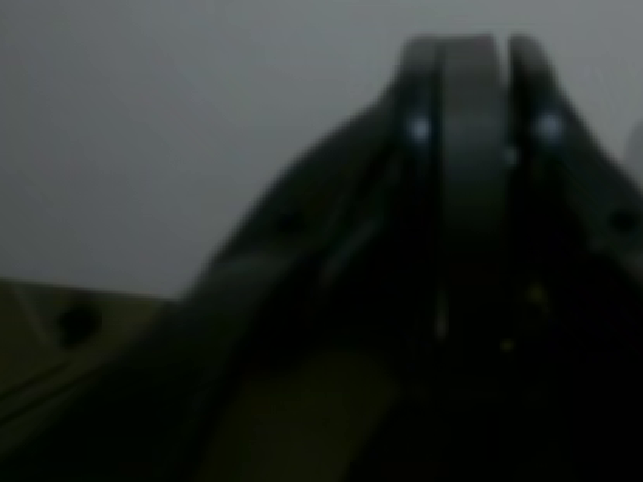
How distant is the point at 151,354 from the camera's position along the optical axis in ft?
0.24

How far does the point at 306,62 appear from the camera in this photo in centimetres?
20.2

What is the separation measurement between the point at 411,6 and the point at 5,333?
0.99 m

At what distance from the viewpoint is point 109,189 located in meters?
0.25

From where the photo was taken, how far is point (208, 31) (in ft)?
0.71

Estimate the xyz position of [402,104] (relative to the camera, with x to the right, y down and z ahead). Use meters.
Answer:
(0.010, -0.017, 0.102)

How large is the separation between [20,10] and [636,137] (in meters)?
0.18

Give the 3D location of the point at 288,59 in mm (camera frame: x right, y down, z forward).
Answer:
(-7, -44, 205)

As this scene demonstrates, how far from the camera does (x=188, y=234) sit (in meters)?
0.24

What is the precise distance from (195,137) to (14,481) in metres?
0.17

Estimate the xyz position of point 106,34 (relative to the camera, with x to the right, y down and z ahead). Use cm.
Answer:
(-5.8, -5.7, 23.8)

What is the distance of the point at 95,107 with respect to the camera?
247 millimetres

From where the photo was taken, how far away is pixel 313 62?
0.660ft

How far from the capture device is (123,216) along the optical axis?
0.25 meters

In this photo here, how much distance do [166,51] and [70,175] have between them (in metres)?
0.05

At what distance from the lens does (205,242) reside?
0.769ft
